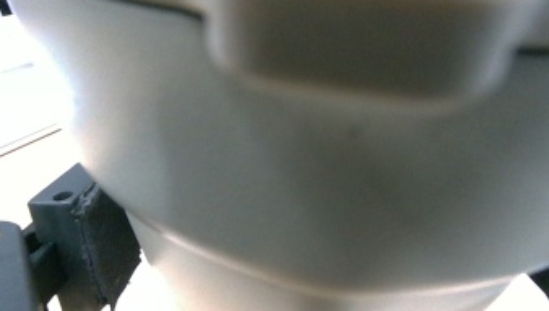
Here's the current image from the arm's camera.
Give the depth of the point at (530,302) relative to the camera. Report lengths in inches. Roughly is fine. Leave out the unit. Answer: 6
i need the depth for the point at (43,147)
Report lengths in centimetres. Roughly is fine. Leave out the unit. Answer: 23
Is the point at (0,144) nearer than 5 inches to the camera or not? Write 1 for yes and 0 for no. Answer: 0
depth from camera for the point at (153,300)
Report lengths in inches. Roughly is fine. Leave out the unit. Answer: 6
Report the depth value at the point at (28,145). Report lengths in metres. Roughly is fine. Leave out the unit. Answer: 0.23
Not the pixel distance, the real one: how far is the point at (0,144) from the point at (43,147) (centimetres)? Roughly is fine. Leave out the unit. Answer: 2
